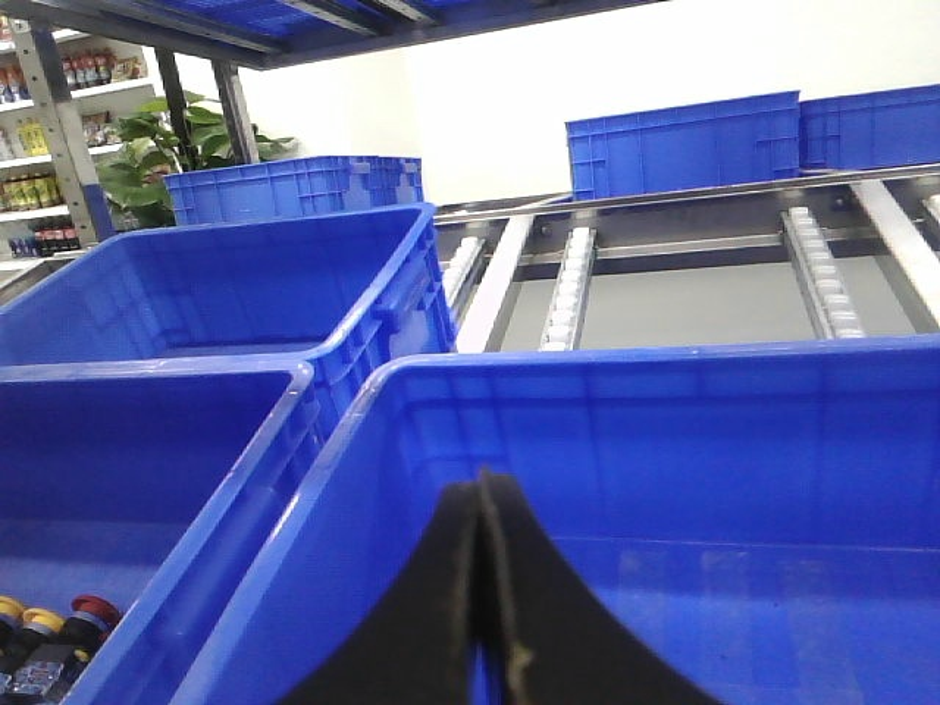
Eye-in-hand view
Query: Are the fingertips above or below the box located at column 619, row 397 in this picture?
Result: Below.
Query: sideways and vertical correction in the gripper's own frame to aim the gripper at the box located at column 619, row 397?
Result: 9.4 centimeters right, 13.1 centimeters down.
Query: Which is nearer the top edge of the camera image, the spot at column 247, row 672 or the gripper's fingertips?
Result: The gripper's fingertips.
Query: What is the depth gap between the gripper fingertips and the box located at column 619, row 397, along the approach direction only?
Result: 32.8 centimeters.
